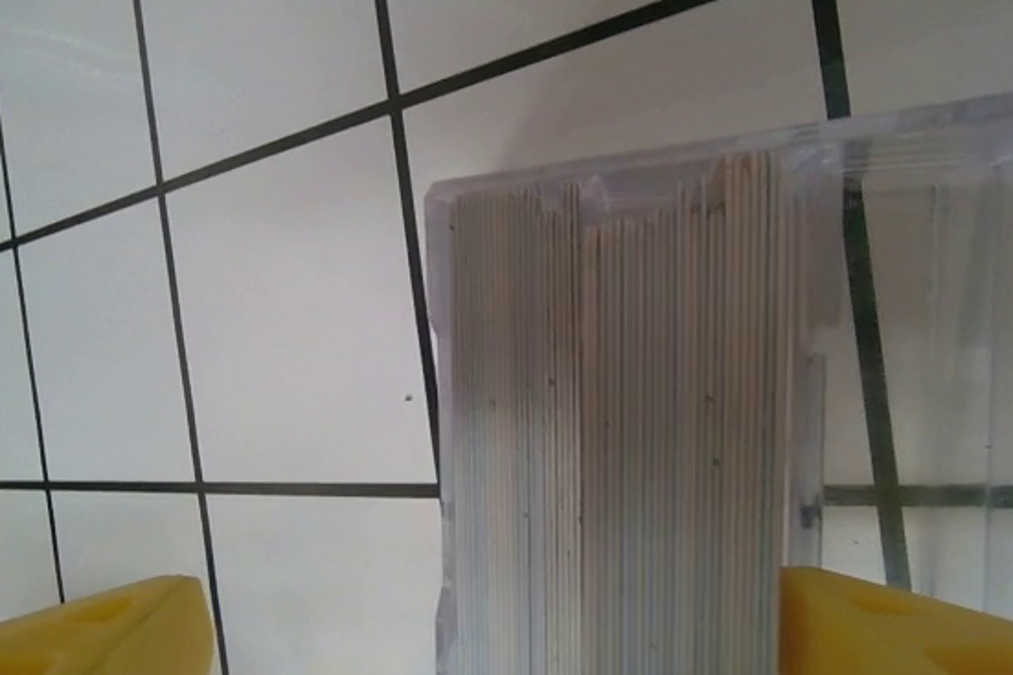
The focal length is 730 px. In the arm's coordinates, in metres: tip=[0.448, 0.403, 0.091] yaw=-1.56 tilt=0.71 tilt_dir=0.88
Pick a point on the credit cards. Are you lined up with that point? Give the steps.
Credit cards: at (614, 464)
Where the gripper would land if lowered straight down: (550, 566)
Error right in the picture: about 0.013 m
Error up in the picture: about 0.018 m
Picture right, in the arm's axes = (cos(yaw), sin(yaw)) = (cos(-1.56), sin(-1.56)) = (0.011, -1.000)
Picture up, in the arm's axes = (-sin(yaw), cos(yaw)) = (1.000, 0.011)
Move = error right * picture right + error up * picture up = 0.013 * (0.011, -1.000) + 0.018 * (1.000, 0.011) = (0.018, -0.013) m
New position = tip + move = (0.448, 0.403) + (0.018, -0.013) = (0.466, 0.390) m
Distance to move = sqrt(0.018^2 + (-0.013)^2) = 0.022 m
Lined up (within 0.02 m)? 0.022 >= 0.02, so no
